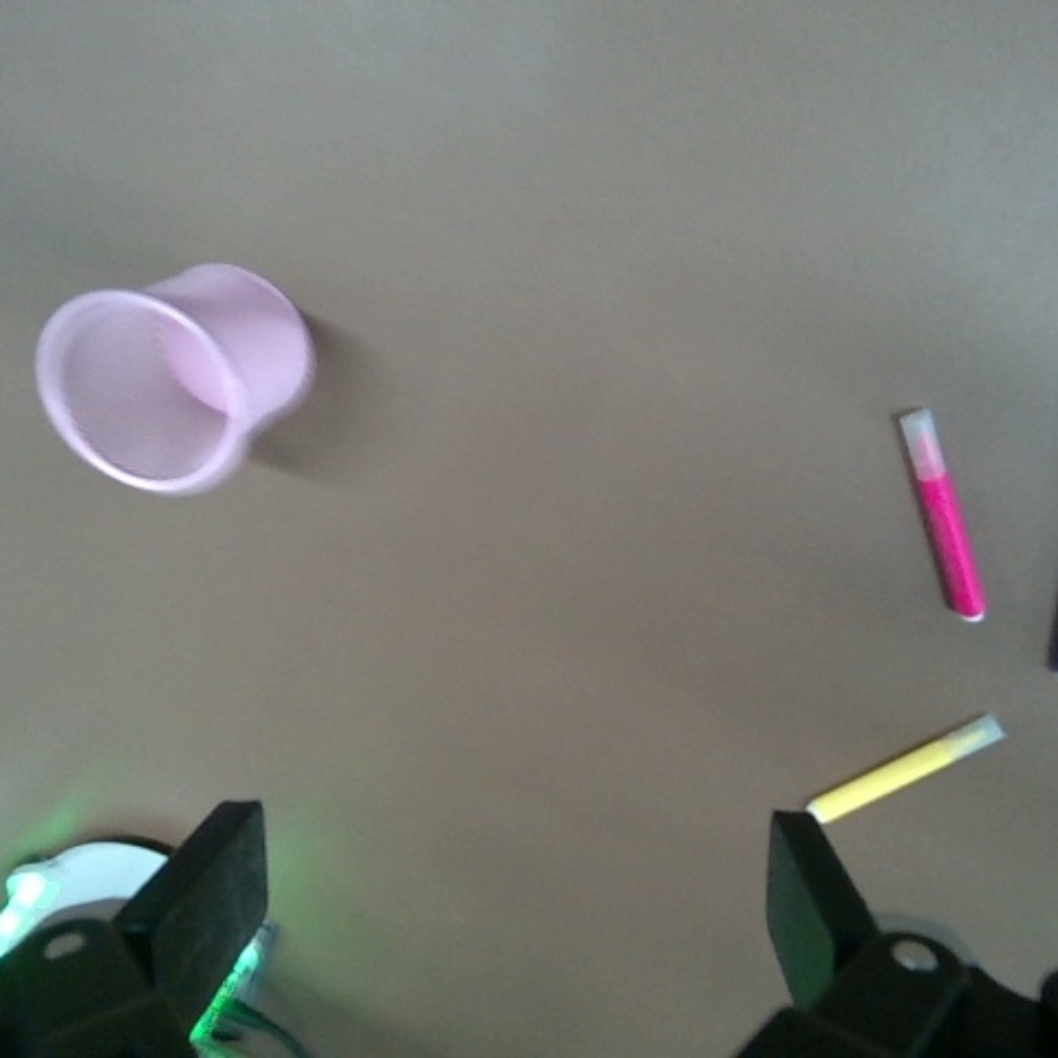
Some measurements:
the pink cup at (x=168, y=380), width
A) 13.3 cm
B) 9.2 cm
B
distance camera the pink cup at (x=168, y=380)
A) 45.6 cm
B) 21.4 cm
A
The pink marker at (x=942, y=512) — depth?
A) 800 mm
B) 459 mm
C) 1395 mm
B
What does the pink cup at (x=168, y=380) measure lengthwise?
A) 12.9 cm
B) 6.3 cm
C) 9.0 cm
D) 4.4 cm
A
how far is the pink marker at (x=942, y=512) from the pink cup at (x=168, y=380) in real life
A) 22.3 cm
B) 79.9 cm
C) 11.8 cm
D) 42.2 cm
D
